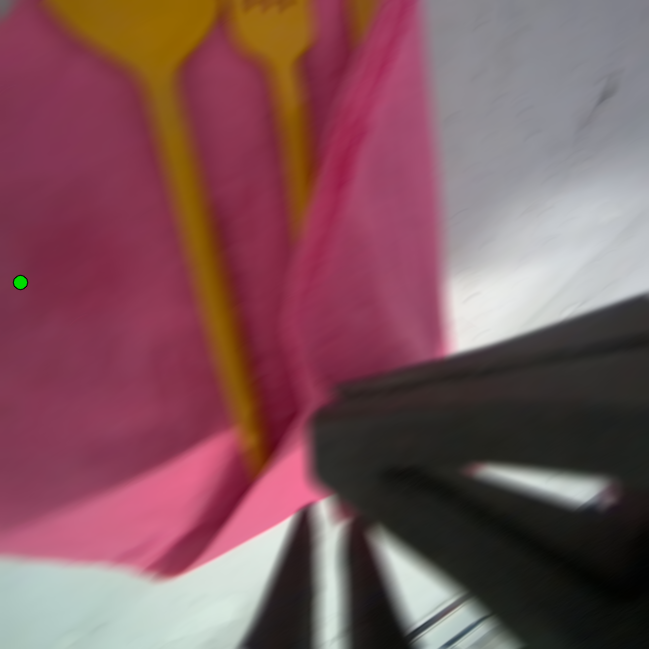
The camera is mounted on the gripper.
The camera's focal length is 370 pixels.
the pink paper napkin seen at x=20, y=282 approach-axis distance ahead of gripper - 2.2 centimetres
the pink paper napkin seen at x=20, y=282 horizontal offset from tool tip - left: 7.5 centimetres
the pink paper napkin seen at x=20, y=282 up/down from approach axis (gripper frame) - up: 5.6 centimetres
